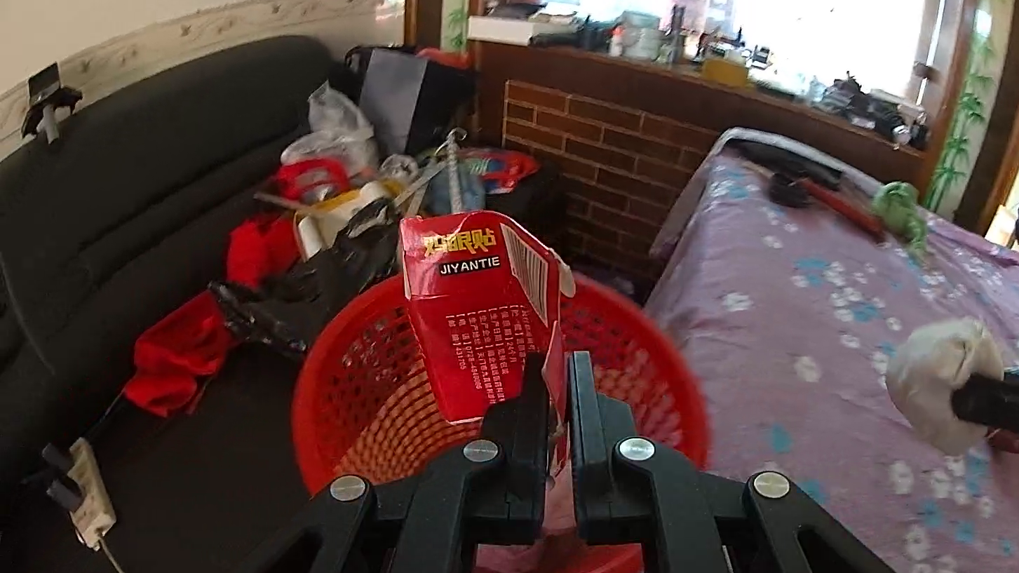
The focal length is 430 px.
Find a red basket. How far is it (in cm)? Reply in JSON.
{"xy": [376, 398], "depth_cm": 23.4}
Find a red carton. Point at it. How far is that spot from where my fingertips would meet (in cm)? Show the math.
Where the fingertips would meet: pixel (557, 365), depth ≈ 13.1 cm
Red carton: pixel (484, 287), depth ≈ 10.8 cm
Forward = object depth − fingertip depth = 10.8 − 13.1 = -2.3 cm
Right of the fingertips ≈ -1.8 cm
Down from the fingertips ≈ -2.6 cm
Straight-line distance = √(forward² + right² + down²) = √((-2.3)² + (-1.8)² + (-2.6)²) = 3.9 cm
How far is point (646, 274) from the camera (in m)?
1.138
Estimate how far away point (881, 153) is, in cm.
74.4
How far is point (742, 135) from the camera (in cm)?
65.0
